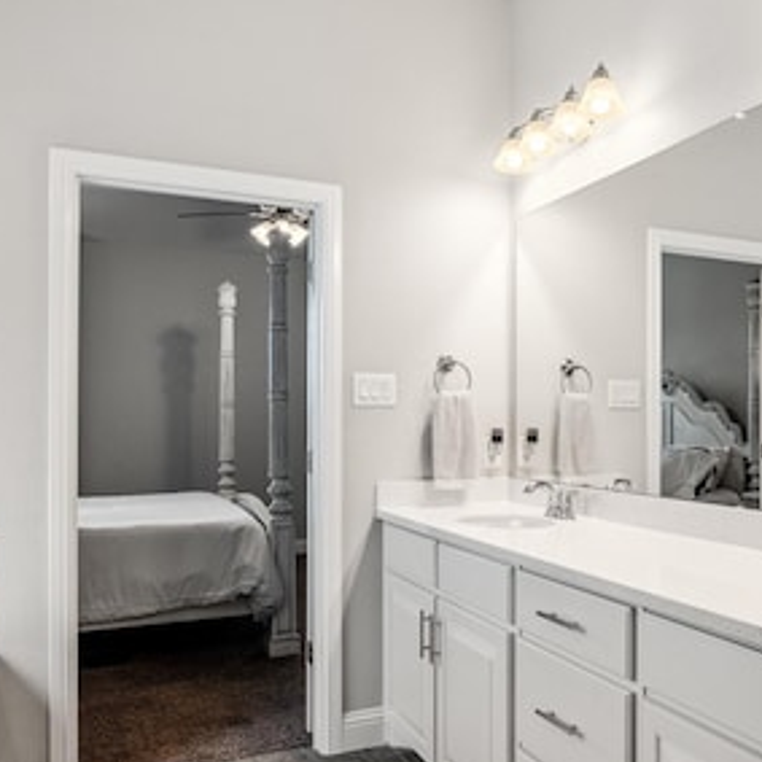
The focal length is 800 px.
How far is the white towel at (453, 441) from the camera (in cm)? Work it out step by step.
Opposite edges: (456, 390), (456, 481)
Real span ≈ 32.6 cm
Span in pixels = 481 - 390 = 91 px
Depth = focal length · real span / span in pixels = 800 · 32.6 / 91 = 286.6 cm
